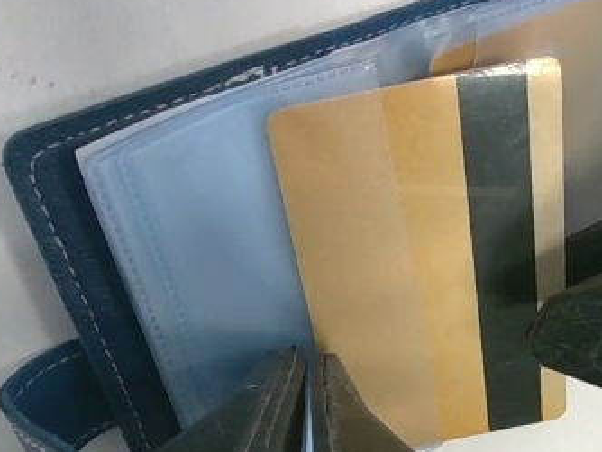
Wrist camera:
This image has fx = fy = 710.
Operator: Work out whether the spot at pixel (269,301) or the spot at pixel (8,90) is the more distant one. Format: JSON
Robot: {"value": "spot at pixel (269,301)"}
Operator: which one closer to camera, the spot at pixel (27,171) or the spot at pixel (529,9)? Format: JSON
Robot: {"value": "spot at pixel (27,171)"}
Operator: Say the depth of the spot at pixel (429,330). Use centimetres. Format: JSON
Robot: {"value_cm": 15.3}
